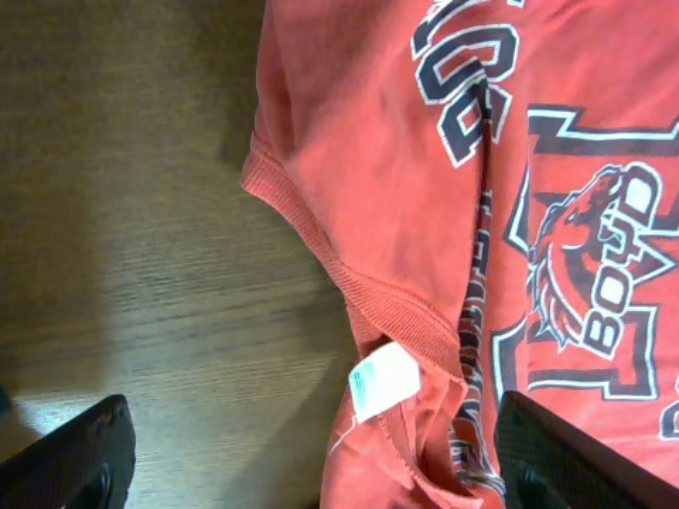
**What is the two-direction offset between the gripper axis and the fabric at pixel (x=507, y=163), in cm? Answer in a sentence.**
To center the fabric at pixel (x=507, y=163) on the tool axis, the gripper moves 7.1 centimetres right and 2.8 centimetres up.

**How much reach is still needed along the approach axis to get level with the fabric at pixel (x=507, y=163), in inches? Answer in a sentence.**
The approach depth from the fingertips to the fabric at pixel (x=507, y=163) is about 3.8 inches.

